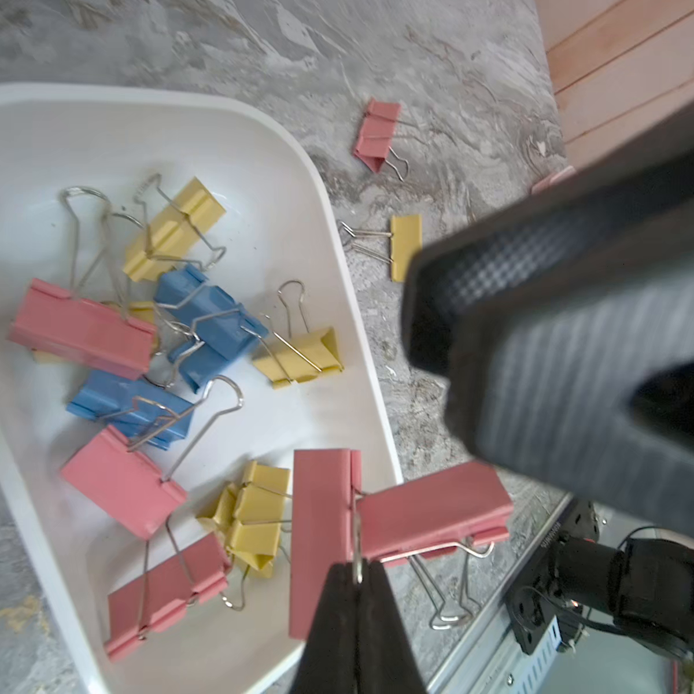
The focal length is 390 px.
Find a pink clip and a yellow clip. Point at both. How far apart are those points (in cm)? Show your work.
Pink clip: at (74, 328), depth ≈ 16.7 cm
Yellow clip: at (201, 210), depth ≈ 18.5 cm
Gap across the image ≈ 7.1 cm
Depth gap = 18.5 - 16.7 = 1.8 cm
Straight-line distance = √(gap across the image² + depth gap²) = √(7.1² + 1.8²) = 7.3 cm
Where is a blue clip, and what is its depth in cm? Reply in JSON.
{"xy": [109, 394], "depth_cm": 17.8}
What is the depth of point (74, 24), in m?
0.201
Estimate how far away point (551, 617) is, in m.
0.407
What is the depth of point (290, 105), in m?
0.274
